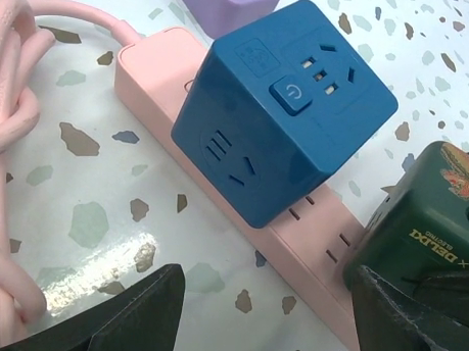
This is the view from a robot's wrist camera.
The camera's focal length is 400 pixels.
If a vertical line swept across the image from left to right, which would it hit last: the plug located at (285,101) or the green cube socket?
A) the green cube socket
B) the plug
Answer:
A
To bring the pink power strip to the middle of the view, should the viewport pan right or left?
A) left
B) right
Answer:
B
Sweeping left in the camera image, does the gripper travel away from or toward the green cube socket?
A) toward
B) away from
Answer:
B
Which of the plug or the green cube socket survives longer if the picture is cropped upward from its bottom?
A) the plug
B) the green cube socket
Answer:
A
